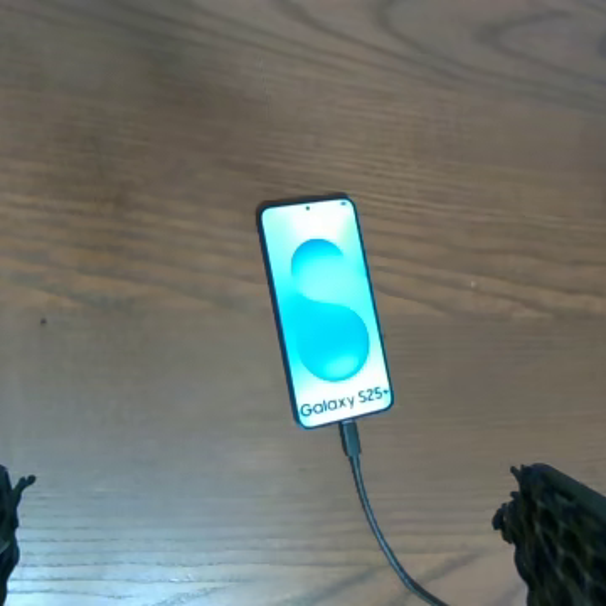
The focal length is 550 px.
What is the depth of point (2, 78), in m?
0.348
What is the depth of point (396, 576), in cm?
38.9
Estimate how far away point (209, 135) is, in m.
0.385
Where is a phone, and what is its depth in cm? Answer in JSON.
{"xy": [310, 226], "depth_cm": 39.1}
